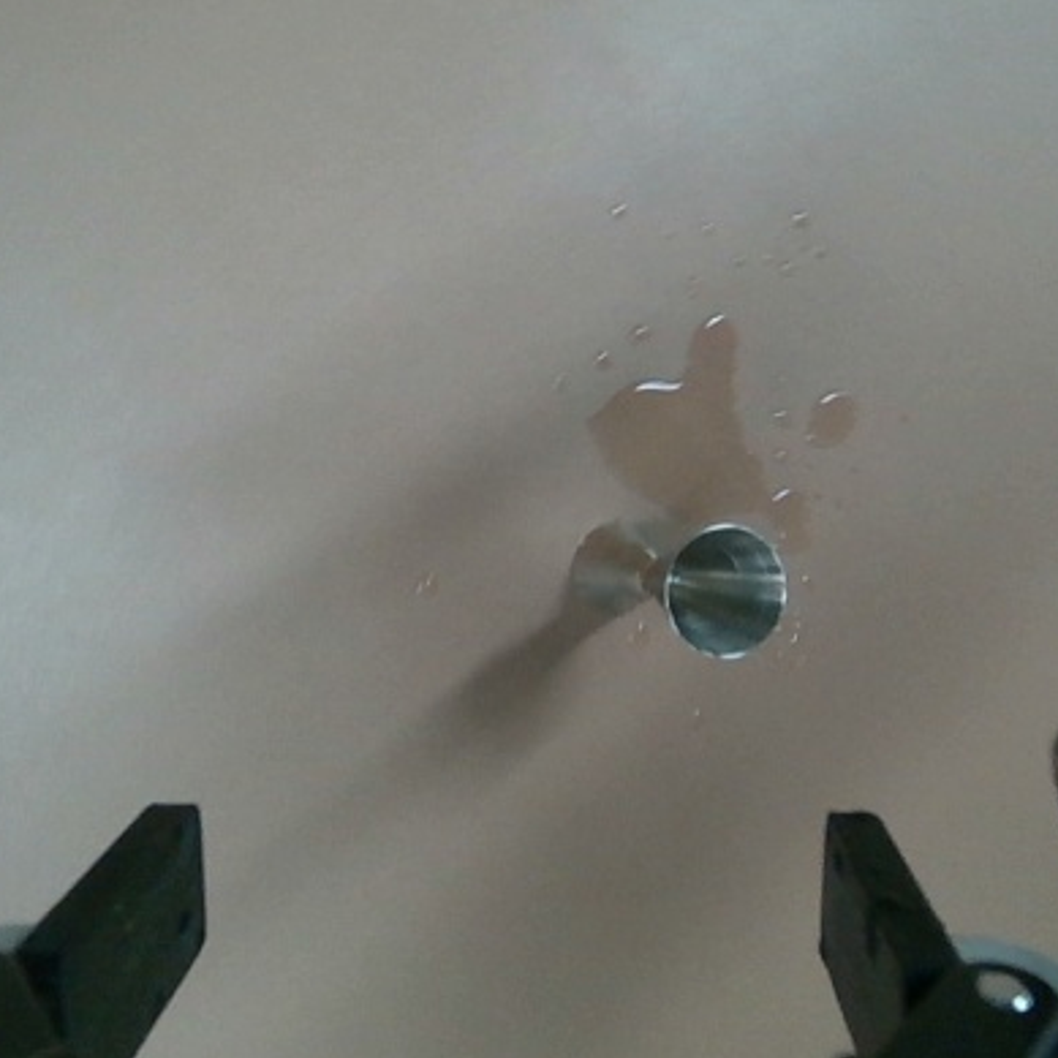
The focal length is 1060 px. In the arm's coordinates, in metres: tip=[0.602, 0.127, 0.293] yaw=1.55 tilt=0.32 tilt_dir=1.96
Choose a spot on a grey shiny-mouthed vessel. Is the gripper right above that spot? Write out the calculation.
Grey shiny-mouthed vessel: pixel (738, 602)
Where the gripper would land: (351, 640)
Offset right in the image ≈ 0.134 m
Offset up in the image ≈ 0.019 m
Image right, in the arm's axes = (cos(yaw), sin(yaw)) = (cos(1.55), sin(1.55)) = (0.021, 1.000)
Image up, in the arm's axes = (-sin(yaw), cos(yaw)) = (-1.000, 0.021)
Move = offset right × image right + offset up × image up = 0.134 × (0.021, 1.000) + 0.019 × (-1.000, 0.021) = (-0.016, 0.134) m
New position = tip + move = (0.602, 0.127) + (-0.016, 0.134) = (0.586, 0.261) m
Distance to move = √((-0.016)² + 0.134²) = 0.135 m
Lined up (within 0.02 m)? 0.135 ≥ 0.02, so no
